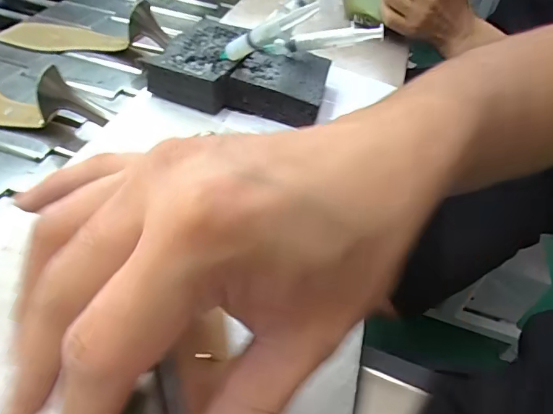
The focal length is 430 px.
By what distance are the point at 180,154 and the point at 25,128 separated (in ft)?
1.31

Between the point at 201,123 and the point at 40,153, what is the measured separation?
17.0 cm

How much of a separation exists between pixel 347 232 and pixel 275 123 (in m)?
0.30

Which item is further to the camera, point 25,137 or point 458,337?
point 458,337

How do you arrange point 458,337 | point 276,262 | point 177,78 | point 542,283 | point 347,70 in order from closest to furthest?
point 276,262 → point 177,78 → point 347,70 → point 542,283 → point 458,337

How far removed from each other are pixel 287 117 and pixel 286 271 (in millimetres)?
305

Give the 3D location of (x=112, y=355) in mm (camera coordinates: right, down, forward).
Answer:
(-41, 38, 108)

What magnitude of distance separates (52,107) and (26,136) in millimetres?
49

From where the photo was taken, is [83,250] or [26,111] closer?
[83,250]

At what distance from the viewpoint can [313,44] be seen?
1.433 feet

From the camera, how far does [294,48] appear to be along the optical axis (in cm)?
43.8

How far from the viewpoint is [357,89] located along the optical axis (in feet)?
1.72

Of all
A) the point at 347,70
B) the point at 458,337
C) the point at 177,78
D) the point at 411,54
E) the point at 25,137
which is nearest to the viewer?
the point at 177,78

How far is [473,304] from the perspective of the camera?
101.6 cm

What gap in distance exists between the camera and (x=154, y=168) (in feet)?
0.41

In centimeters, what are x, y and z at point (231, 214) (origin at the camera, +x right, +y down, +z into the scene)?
(-1.1, 0.2, 10.8)

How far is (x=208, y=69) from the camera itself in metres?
0.41

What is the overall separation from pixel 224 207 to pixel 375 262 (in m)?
0.06

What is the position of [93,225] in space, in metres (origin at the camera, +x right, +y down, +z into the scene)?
(-0.054, 0.005, 0.128)

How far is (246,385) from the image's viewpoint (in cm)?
13.1

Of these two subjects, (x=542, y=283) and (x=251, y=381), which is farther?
(x=542, y=283)

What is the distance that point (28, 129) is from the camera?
0.45 meters

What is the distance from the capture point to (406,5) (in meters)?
0.53
